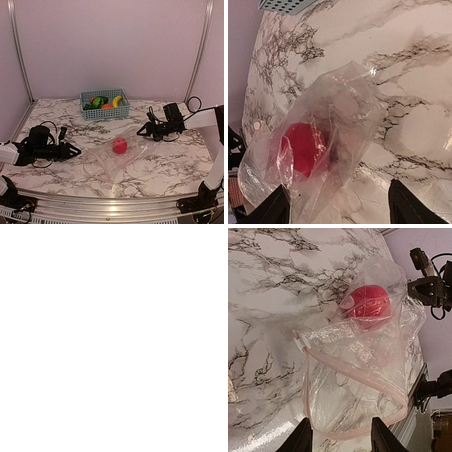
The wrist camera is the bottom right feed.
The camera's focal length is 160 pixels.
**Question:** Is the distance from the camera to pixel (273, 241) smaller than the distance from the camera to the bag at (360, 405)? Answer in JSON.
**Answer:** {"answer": true}

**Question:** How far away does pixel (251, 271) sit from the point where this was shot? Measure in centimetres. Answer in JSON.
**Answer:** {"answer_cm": 14.9}

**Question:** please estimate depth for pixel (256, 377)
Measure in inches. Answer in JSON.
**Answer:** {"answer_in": 5.3}

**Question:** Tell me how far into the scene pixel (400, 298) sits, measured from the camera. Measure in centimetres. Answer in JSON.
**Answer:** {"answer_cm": 27.0}

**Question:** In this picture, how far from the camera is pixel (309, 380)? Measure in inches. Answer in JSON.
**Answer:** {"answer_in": 7.2}

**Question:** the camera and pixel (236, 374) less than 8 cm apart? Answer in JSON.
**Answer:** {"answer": false}

